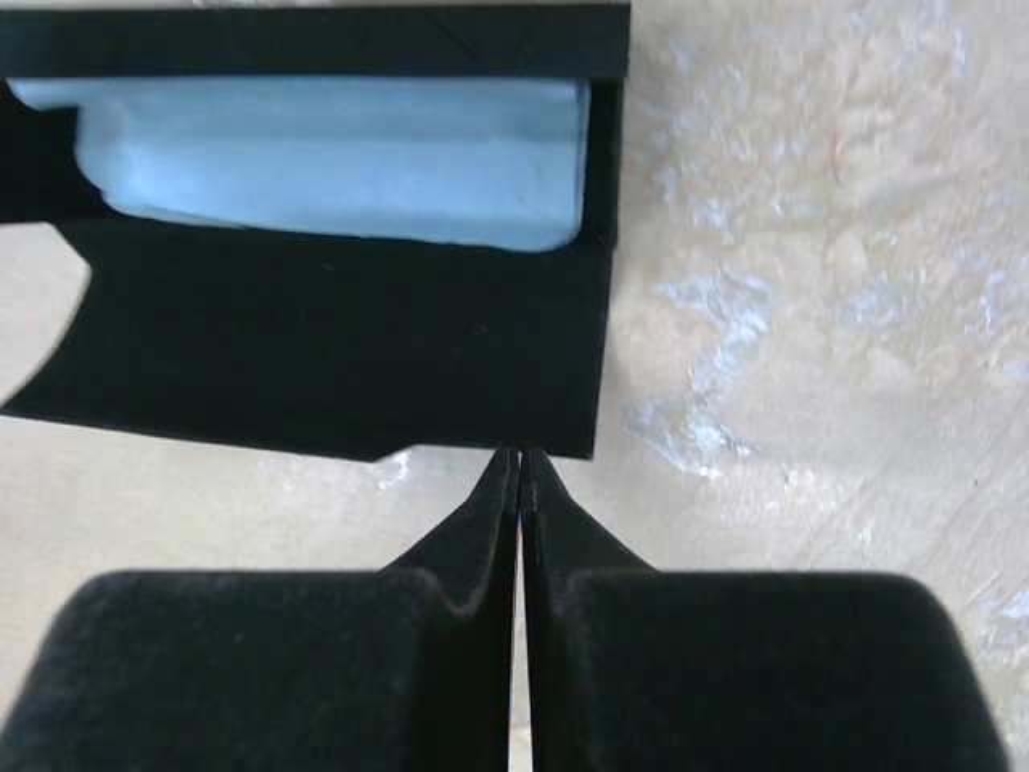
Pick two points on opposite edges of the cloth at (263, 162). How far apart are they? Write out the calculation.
Physical span ≈ 14.4 cm
Edges: (76, 162), (584, 164)
Apparent span = √((584 - 76)² + (164 - 162)²) = 508 px
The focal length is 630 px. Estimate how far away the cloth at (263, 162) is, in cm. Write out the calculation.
Distance from the camera = focal length · physical span / apparent span = 630 · 14.4 / 508 = 17.9 cm
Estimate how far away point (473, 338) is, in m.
0.17
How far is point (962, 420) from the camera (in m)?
0.17
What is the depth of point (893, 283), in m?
0.16
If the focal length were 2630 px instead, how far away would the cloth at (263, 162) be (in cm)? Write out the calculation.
Distance from the camera = focal length · physical span / apparent span = 2630 · 14.4 / 508 = 74.6 cm
